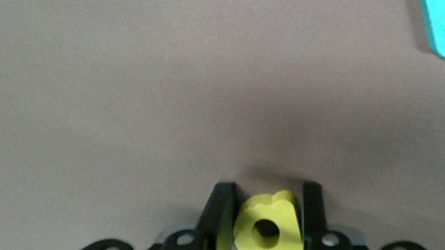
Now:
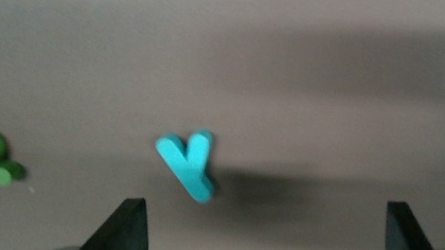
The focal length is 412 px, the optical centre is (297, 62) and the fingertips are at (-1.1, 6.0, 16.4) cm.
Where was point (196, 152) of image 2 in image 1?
out of view
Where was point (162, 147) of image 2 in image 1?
out of view
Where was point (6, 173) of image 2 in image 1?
out of view
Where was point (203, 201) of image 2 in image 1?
out of view
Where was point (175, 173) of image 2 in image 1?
[428, 7]
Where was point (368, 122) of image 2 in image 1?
out of view
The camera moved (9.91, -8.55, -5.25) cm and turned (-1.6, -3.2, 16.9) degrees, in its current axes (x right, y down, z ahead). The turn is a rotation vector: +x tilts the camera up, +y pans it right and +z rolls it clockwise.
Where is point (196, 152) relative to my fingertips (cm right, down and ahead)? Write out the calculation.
Same point in image 1: out of view, so can't triangulate
Depth ≈ 18.4 cm
Right of the camera = (x - centre x) × depth / focal length = (196 - 297) × 18.4 / 412 = -4.5 cm
Down from the camera = (y - centre y) × depth / focal length = (152 - 62) × 18.4 / 412 = 4.0 cm
From the fingertips = (right, down, depth) - fingertips = (-4.5, 4.0, 18.4) - (-1.1, 6.0, 16.4) = (-3.4, -2.0, 2.0) cm
Between the fingers? no
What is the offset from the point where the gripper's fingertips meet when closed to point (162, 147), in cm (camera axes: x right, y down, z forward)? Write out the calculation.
Same point in image 1: out of view, so can't triangulate
Depth ≈ 18.4 cm
Right of the camera = (x - centre x) × depth / focal length = (162 - 297) × 18.4 / 412 = -6.0 cm
Down from the camera = (y - centre y) × depth / focal length = (147 - 62) × 18.4 / 412 = 3.8 cm
From the fingertips = (right, down, depth) - fingertips = (-6.0, 3.8, 18.4) - (-1.1, 6.0, 16.4) = (-4.9, -2.2, 2.0) cm
Between the fingers? no
